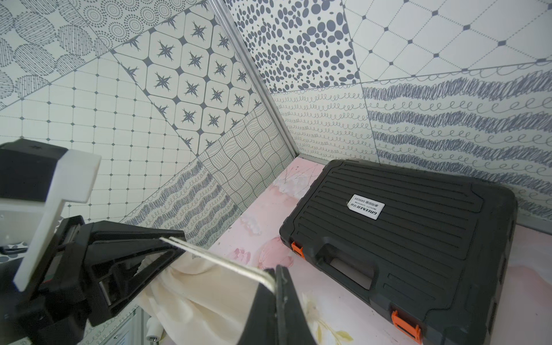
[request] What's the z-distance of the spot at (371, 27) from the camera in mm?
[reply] That's 345 millimeters.
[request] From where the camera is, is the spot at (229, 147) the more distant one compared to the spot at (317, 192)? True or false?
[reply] true
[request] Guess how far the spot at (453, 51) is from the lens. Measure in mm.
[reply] That's 285 millimeters.
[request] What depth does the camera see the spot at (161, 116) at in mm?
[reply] It's about 585 millimeters away.
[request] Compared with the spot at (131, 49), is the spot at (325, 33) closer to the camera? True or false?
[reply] true
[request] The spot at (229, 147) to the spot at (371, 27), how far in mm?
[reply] Around 534 millimeters.
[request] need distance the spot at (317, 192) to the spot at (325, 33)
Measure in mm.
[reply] That's roughly 348 millimeters.
